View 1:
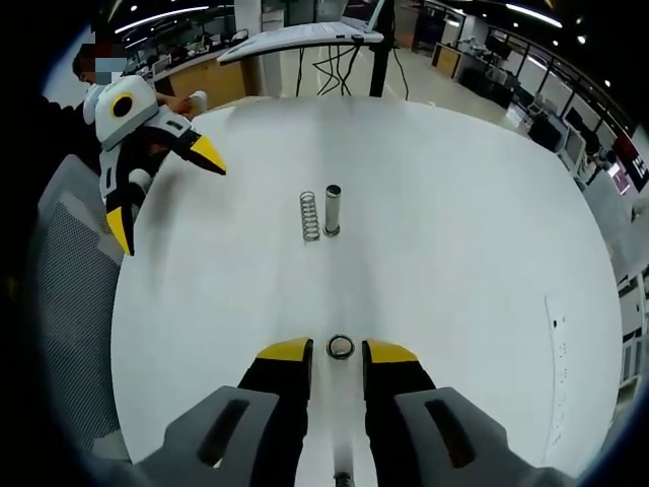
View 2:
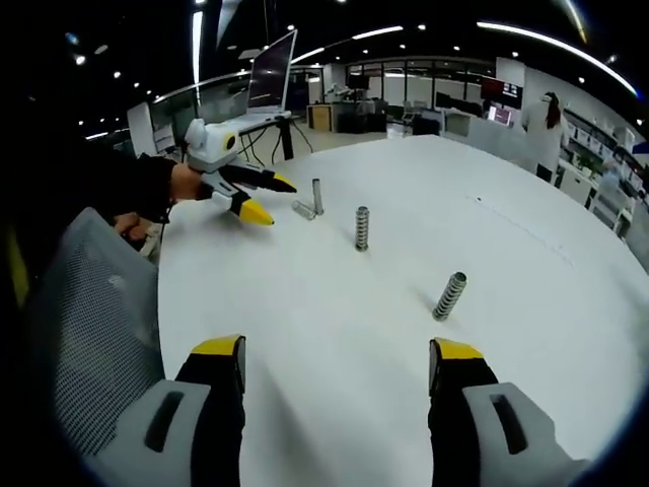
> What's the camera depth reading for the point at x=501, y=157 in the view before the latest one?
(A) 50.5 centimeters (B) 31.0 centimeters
B
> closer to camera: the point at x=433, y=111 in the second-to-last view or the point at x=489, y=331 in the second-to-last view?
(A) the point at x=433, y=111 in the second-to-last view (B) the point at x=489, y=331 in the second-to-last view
B
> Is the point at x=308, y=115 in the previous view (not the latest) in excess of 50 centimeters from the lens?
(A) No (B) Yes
A
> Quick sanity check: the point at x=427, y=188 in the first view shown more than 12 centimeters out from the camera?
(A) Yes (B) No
A
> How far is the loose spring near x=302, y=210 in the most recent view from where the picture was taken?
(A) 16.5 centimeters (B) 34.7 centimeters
B
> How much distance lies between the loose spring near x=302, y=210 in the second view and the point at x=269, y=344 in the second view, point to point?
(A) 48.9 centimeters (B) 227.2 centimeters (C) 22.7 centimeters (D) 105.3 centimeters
C
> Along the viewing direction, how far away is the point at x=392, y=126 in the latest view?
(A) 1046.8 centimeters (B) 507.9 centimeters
B
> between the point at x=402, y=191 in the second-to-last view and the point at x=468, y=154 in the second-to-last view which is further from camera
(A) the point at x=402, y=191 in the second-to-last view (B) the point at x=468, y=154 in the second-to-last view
B
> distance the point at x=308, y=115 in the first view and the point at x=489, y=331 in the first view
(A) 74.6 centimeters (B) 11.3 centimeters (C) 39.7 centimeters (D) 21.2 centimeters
C
